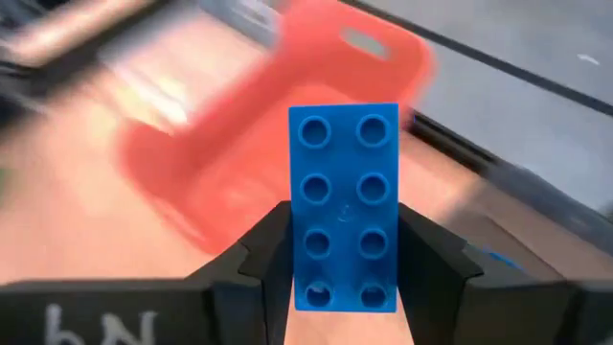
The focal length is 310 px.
Width across the blue block at (x=345, y=206), please.
A. 18 millimetres
B. 31 millimetres
=> B
How long is the blue block at (x=345, y=206) in reality?
A. 31 millimetres
B. 235 millimetres
C. 120 millimetres
D. 61 millimetres
=> D
For this image, determine the depth of the blue block at (x=345, y=206).
A. 220 millimetres
B. 90 millimetres
C. 141 millimetres
=> B
